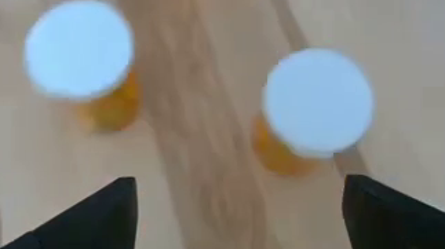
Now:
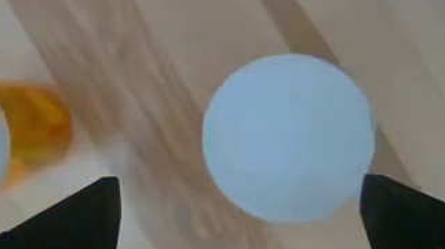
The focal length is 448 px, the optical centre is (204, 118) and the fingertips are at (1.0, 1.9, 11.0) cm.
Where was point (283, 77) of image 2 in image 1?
[319, 68]
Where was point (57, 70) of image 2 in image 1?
[141, 68]
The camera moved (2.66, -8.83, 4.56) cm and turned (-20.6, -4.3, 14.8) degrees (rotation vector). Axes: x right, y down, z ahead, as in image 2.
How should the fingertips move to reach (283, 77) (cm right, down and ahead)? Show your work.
Same point in image 1: (319, 68)
Lens distortion: small
Corrected for the turn = (319, 68) rotated by (20.6, 4.3, -14.8) degrees = (331, -150)
Disparity in y = -150 - 77 = -227 px
Pixels from centre = -150 - 118 = -268 px
Depth = (focal length * move down - pixels from centre * move ahead) / disparity = (448 * (-8.83) - (-268) * 4.56) / (-227) = (-3955.84 - (-1222.08)) / (-227) = -2733.76 / (-227) = 12.0 cm
Right of the camera = (x - centre x) * depth / focal length = (283 - 204) * 12.0 / 448 = 2.1 cm
Down from the camera = (y - centre y) * depth / focal length = (77 - 118) * 12.0 / 448 = -1.1 cm
From the fingertips = (right, down, depth) - fingertips = (2.1, -1.1, 12.0) - (1.0, 1.9, 11.0) = (1.1, -3.0, 1.0) cm
Between the fingers? no
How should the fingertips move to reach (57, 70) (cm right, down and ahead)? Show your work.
Same point in image 1: (141, 68)
Lens distortion: small
Corrected for the turn = (141, 68) rotated by (20.6, 4.3, -14.8) degrees = (136, -90)
Disparity in y = -90 - 70 = -160 px
Pixels from centre = -90 - 118 = -208 px
Depth = (focal length * move down - pixels from centre * move ahead) / disparity = (448 * (-8.83) - (-208) * 4.56) / (-160) = (-3955.84 - (-948.48)) / (-160) = -3007.36 / (-160) = 18.8 cm
Right of the camera = (x - centre x) * depth / focal length = (57 - 204) * 18.8 / 448 = -6.2 cm
Down from the camera = (y - centre y) * depth / focal length = (70 - 118) * 18.8 / 448 = -2.0 cm
From the fingertips = (right, down, depth) - fingertips = (-6.2, -2.0, 18.8) - (1.0, 1.9, 11.0) = (-7.2, -3.9, 7.8) cm
Between the fingers? no
